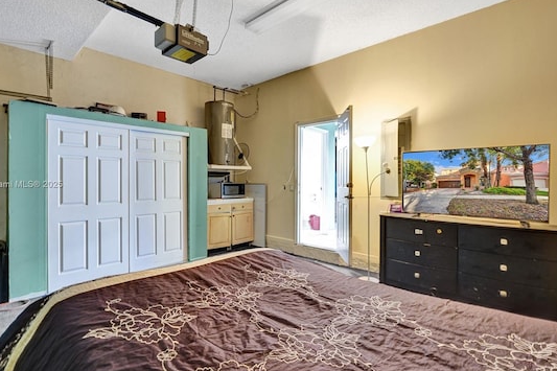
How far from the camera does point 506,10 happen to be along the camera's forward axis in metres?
2.87

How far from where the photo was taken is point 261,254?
2.06m

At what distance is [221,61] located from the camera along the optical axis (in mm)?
3929

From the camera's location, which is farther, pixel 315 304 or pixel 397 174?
pixel 397 174

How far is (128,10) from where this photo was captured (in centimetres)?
224

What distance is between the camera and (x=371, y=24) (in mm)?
3147

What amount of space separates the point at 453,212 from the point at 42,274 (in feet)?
13.9

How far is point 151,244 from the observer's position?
357 centimetres

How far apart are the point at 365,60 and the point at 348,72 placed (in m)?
0.26

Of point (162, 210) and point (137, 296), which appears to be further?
point (162, 210)

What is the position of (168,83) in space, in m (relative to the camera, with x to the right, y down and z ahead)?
(-1.75, -1.62, 4.33)

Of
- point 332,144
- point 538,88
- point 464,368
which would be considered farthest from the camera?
point 332,144

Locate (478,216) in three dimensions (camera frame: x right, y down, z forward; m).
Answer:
(1.94, 0.31, 2.85)

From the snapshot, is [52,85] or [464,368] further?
[52,85]

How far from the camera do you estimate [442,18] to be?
10.2 feet

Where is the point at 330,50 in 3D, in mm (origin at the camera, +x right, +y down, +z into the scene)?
(684, -1798, 3769)

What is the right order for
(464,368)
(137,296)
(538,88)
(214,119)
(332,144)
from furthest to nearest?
(332,144) > (214,119) > (538,88) > (137,296) > (464,368)

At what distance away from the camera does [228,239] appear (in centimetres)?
463

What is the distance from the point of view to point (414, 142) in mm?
3379

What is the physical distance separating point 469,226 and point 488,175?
0.58 m

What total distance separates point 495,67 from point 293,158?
8.60 feet

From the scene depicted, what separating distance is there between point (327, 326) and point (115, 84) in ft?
13.5

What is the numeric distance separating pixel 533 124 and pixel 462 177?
73 centimetres
